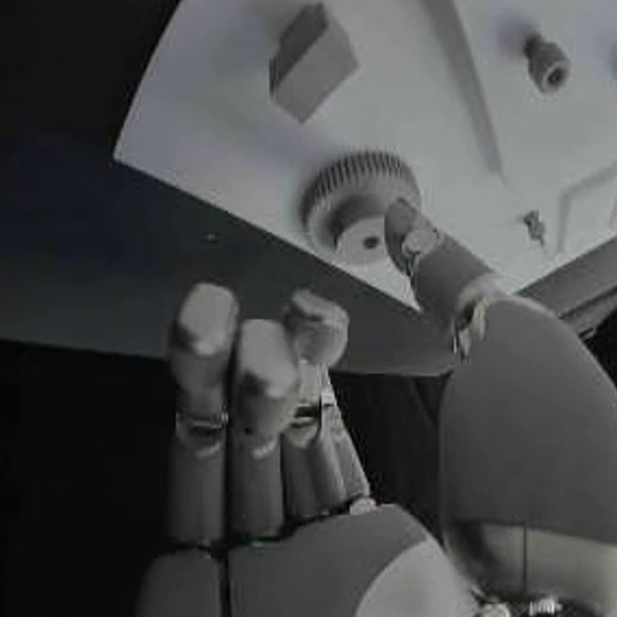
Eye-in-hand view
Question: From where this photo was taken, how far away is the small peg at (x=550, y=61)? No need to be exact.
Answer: 58 mm

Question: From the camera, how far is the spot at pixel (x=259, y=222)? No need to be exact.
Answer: 149 mm

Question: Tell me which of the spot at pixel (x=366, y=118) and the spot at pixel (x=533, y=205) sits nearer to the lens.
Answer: The spot at pixel (x=366, y=118)

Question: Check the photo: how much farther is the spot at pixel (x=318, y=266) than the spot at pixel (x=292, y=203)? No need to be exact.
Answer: 56 mm

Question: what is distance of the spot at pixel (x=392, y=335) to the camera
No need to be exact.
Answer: 361 mm

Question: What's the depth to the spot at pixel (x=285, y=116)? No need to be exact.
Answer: 106 mm

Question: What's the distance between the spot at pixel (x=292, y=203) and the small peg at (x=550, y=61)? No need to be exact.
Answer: 118 mm

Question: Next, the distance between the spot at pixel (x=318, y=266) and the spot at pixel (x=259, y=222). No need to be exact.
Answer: 60 mm

